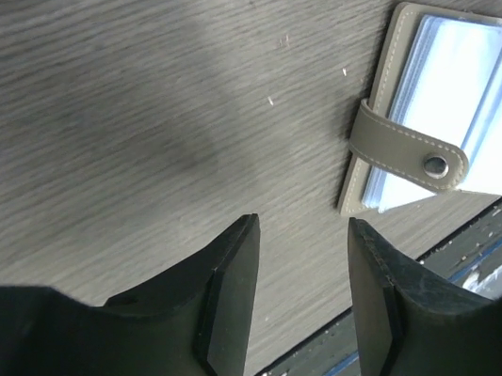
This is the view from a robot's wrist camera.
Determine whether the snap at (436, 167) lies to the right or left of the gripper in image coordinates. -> Right.
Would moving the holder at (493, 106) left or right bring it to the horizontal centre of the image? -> Left.
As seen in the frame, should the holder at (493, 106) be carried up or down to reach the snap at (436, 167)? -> Down.
